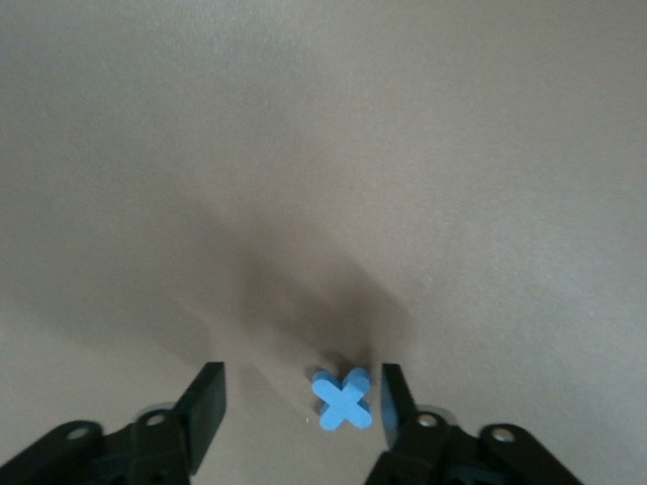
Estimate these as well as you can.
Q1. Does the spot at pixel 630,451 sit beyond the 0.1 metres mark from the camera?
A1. Yes.

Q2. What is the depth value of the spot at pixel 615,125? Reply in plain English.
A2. Roughly 0.142 metres.

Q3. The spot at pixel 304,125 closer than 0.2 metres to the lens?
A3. Yes.

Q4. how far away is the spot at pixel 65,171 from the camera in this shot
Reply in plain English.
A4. Around 0.156 metres.

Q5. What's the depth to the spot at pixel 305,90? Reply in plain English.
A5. Looks like 0.146 metres.

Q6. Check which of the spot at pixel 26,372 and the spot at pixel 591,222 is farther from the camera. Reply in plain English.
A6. The spot at pixel 26,372 lies farther out.

